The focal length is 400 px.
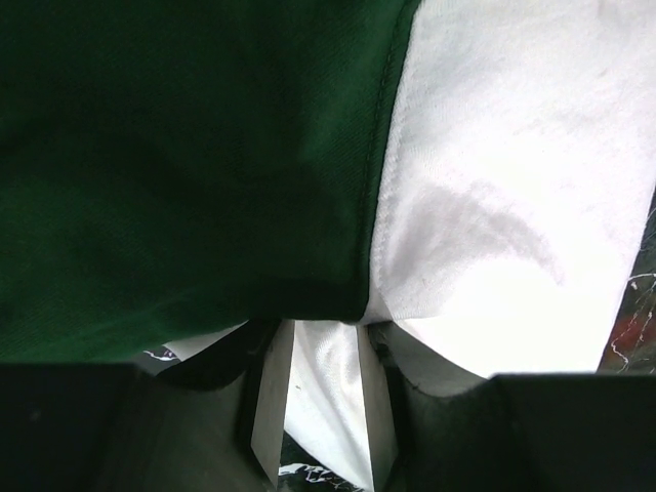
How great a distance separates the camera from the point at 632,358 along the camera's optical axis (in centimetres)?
31.5

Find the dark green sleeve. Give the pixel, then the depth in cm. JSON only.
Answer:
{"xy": [185, 154], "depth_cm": 8.7}

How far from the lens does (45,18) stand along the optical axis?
6.8 centimetres

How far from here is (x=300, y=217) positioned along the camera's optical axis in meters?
0.100

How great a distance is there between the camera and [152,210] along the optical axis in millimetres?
90

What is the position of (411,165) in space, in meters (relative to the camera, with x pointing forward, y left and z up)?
(0.100, -0.020, 0.021)

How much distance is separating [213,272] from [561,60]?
107 mm

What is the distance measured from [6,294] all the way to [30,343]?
1.7cm

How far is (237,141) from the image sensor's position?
8.8 cm

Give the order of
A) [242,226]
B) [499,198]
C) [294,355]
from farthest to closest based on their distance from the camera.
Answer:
[294,355]
[499,198]
[242,226]

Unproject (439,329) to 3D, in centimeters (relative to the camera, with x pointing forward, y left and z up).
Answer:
(15.9, -4.4, -3.2)

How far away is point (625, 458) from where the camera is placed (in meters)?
0.030

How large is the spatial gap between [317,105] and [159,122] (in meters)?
0.033

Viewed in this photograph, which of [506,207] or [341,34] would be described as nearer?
[341,34]

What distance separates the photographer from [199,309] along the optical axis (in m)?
0.112

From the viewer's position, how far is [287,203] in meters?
0.097

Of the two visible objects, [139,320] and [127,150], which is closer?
[127,150]
